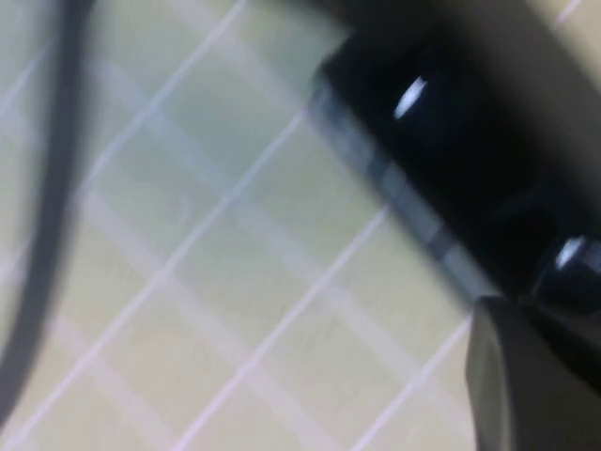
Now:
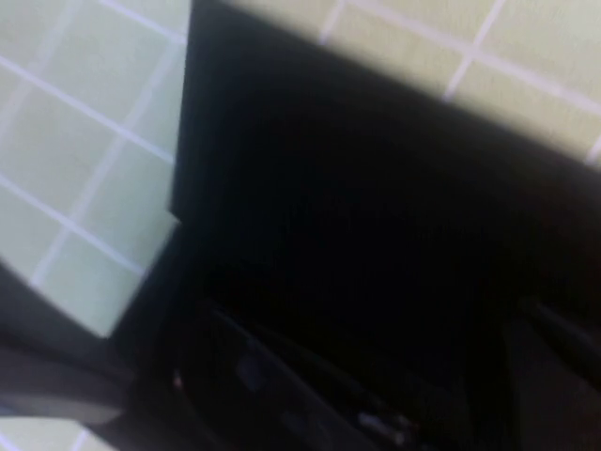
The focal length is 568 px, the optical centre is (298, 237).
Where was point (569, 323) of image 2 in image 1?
on the gripper
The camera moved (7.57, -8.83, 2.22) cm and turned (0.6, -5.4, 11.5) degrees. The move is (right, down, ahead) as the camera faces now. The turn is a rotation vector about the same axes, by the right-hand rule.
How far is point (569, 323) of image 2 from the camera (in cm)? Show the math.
Same point in image 1: it moves with the camera, so can't triangulate
Depth ≈ 10.4 cm
